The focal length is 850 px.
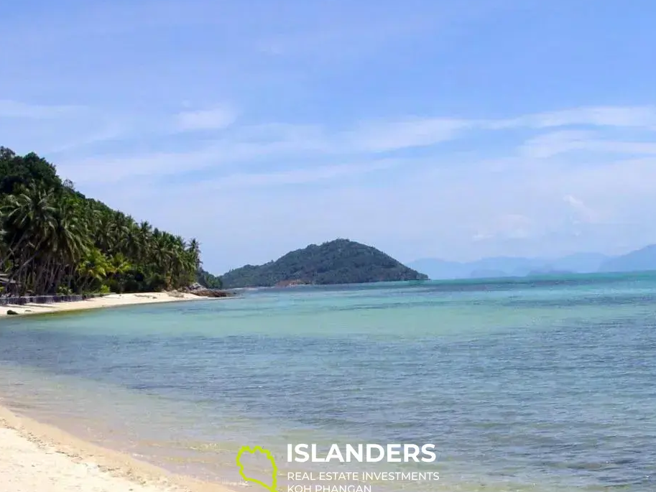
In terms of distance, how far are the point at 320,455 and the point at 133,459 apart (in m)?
2.61

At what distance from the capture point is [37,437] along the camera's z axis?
12.5 m

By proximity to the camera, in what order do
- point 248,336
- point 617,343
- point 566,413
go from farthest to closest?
point 248,336 → point 617,343 → point 566,413

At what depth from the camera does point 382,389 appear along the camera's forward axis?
1908 centimetres

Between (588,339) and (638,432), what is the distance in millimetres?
19056

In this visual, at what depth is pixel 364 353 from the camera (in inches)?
1146

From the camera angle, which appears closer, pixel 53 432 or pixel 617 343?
pixel 53 432

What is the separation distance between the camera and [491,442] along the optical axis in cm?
1277

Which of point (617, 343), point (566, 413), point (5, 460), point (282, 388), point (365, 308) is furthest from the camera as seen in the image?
point (365, 308)

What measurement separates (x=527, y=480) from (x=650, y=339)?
2257 centimetres

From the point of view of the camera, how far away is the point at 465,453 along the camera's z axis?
1196 centimetres

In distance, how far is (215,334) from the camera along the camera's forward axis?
139 feet

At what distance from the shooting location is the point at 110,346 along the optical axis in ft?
114

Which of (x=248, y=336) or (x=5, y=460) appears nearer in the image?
(x=5, y=460)

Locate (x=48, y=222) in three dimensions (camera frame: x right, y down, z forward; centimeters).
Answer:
(-2583, -220, 7831)

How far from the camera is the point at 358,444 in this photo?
41.8 ft

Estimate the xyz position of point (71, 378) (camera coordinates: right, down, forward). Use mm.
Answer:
(-6821, 3532, 22640)

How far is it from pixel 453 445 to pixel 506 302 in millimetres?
66593

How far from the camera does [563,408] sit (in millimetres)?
15838

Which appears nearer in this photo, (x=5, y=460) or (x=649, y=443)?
(x=5, y=460)

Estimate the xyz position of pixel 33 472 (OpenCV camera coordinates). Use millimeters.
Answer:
(-3392, 2605, 9833)

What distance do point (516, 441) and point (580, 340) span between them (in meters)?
19.5

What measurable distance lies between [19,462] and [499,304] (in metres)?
65.4
